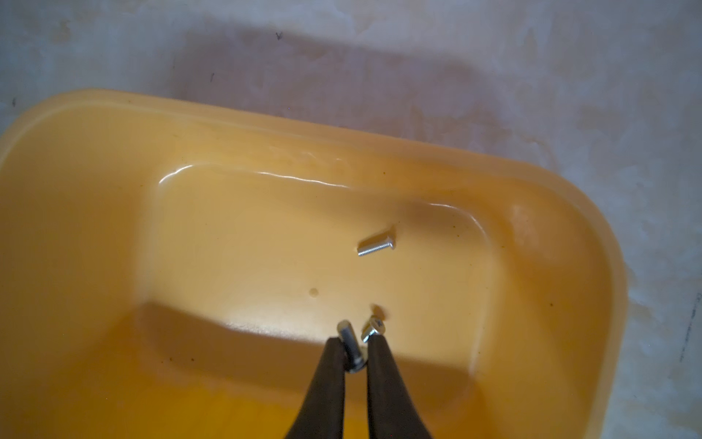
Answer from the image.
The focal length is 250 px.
Q: Need depth of pixel column 387, row 32 from the camera.
A: 148mm
Q: Need depth of pixel column 416, row 65 from the camera.
A: 149mm
Q: Need depth of pixel column 279, row 352 from the camera.
A: 160mm
Q: Need depth of pixel column 101, row 389 from the camera.
A: 135mm
Q: Need depth of pixel column 311, row 114 from the camera.
A: 153mm
Q: Need depth of pixel column 516, row 233 from the camera.
A: 128mm
Q: How far does the camera sit from pixel column 290, row 218?
A: 153mm
